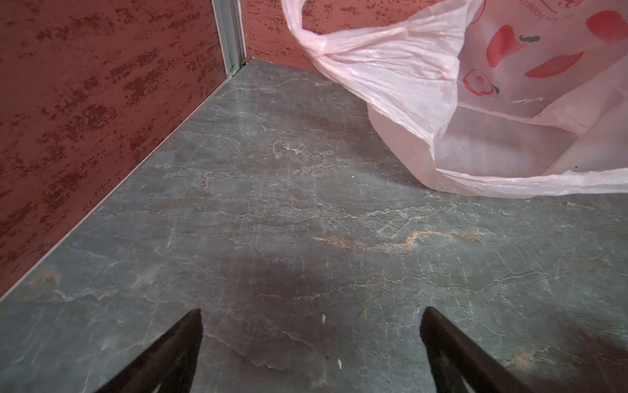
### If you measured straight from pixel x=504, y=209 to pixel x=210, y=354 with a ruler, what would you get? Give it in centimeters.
Roughly 32.7cm in a straight line.

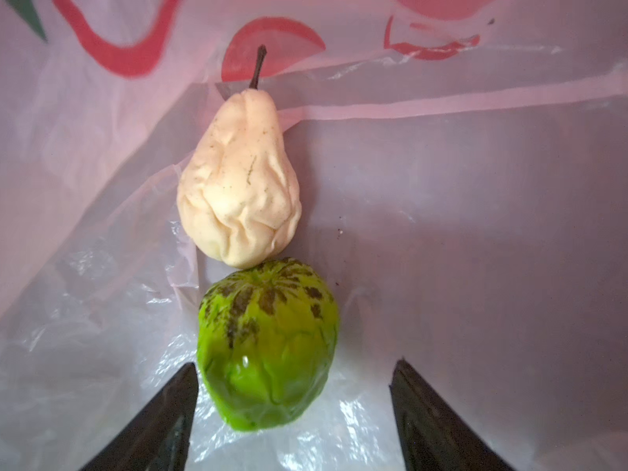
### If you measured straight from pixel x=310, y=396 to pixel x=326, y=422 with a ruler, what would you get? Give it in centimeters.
Roughly 5.2cm in a straight line.

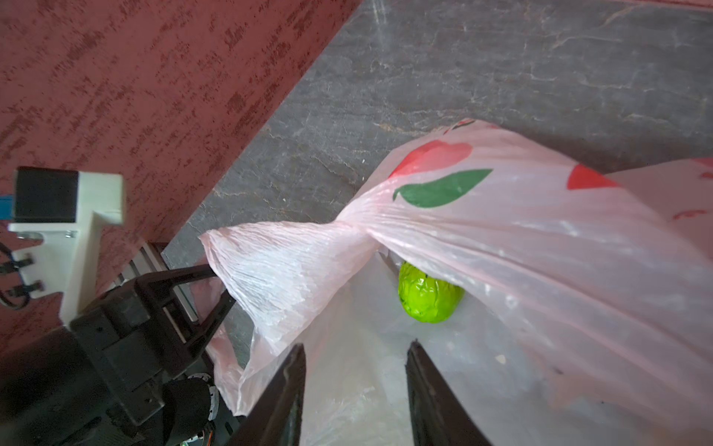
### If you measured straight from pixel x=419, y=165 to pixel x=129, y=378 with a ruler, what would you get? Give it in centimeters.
Roughly 18.7cm in a straight line.

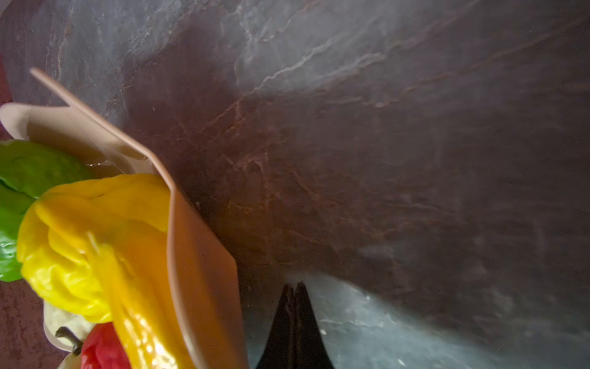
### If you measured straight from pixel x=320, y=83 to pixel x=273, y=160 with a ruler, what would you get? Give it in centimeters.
Roughly 4.3cm in a straight line.

